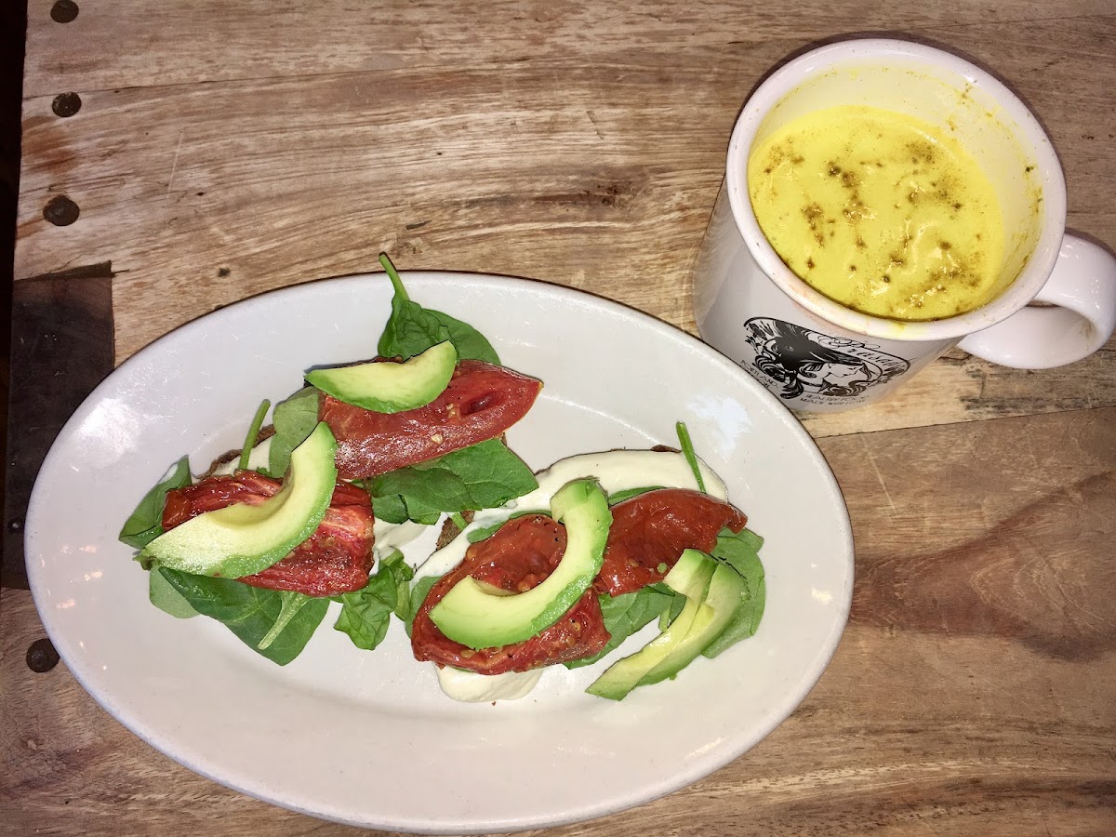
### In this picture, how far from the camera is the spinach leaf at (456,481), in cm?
approx. 41.8 cm

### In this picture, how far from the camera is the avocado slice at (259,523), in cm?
approx. 40.4 cm

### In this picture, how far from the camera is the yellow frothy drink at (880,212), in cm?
approx. 35.8 cm

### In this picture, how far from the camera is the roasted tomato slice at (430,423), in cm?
approx. 41.5 cm

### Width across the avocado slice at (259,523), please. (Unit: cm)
approx. 2.0 cm

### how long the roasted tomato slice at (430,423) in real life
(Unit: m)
approx. 0.070 m

